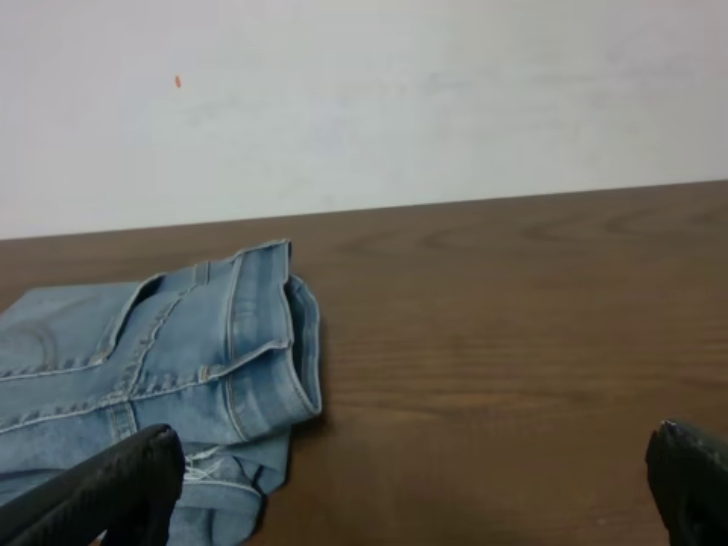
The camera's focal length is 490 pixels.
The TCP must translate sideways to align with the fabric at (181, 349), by 13.4 centimeters to the left.
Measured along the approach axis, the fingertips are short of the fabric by 16.2 centimeters.
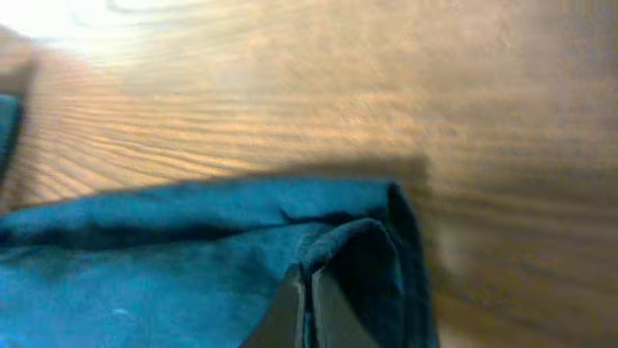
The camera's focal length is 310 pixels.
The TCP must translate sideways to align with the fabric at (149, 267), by 8.6 centimeters to the left.
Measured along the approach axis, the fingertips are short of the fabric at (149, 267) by 6.2 centimeters.
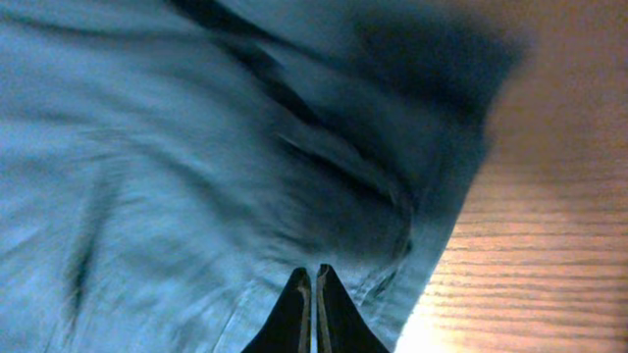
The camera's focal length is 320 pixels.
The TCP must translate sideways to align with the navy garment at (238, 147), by 3.2 centimeters to the left.
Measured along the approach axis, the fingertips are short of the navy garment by 5.9 centimeters.
